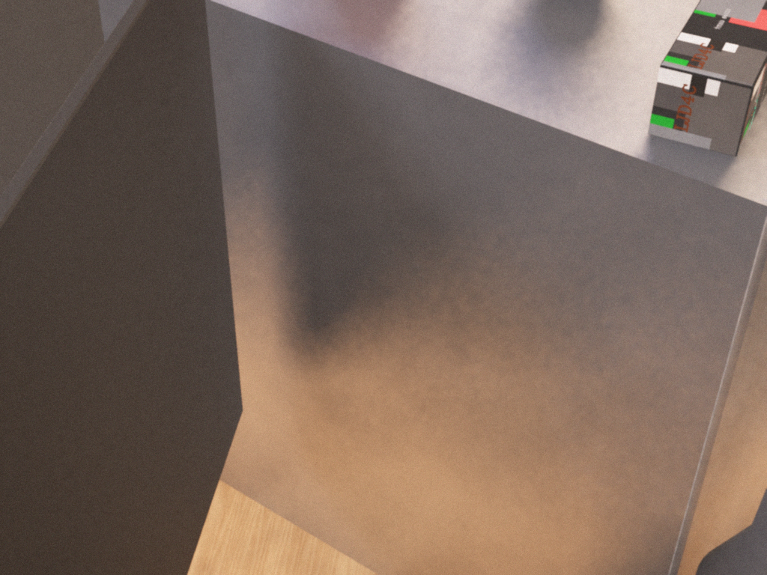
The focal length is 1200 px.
What's the range from the camera to the surface at 188,239?
=> 70.0 cm
What's the range from the camera to the surface at 678,451?
=> 69.0 cm
What's the range from the camera to the surface at 291,355?
=> 87.1 cm
What's the range from the camera to the surface at 418,543?
=> 90.6 cm
What's the range from the camera to the surface at 105,295?
=> 57.0 cm
What's the range from the camera to the surface at 479,262?
=> 70.4 cm
Camera distance of the surface at 471,99?
=> 64.0 cm
